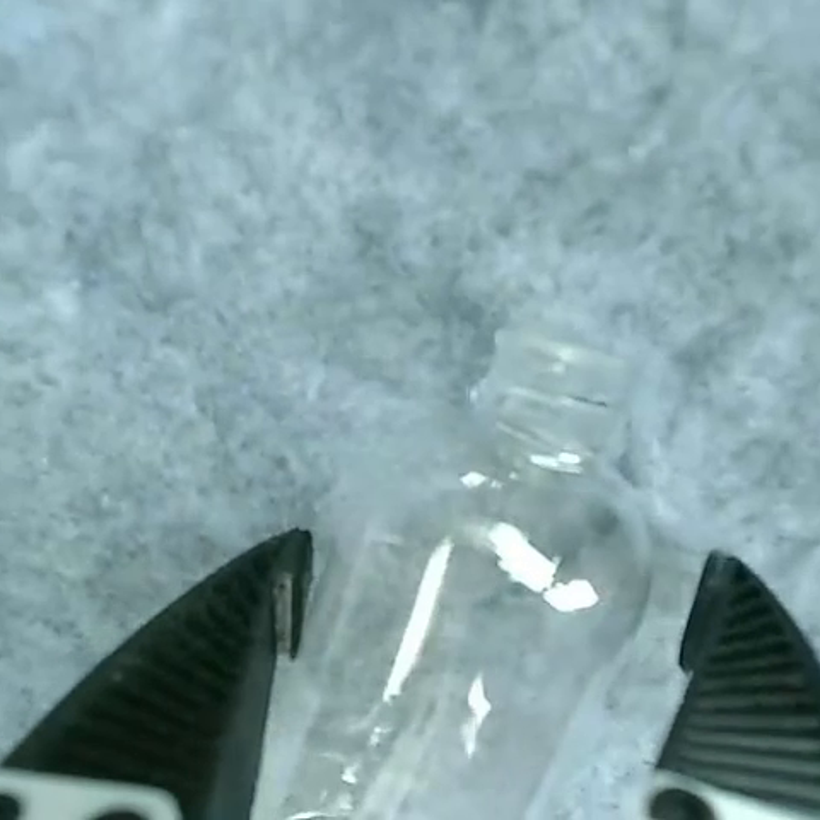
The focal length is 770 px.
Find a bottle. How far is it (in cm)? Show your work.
Location: (482, 590)
Opposite edges: (331, 556), (630, 635)
Apparent size = sqrt((630 - 331)^2 + (635 - 556)^2) = 309 px
Real size: about 5.2 cm
Depth = focal length * real size / apparent size = 770 * 5.2 / 309 = 13.0 cm
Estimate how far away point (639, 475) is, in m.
0.119
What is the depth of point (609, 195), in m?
0.103
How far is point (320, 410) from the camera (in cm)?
11.6
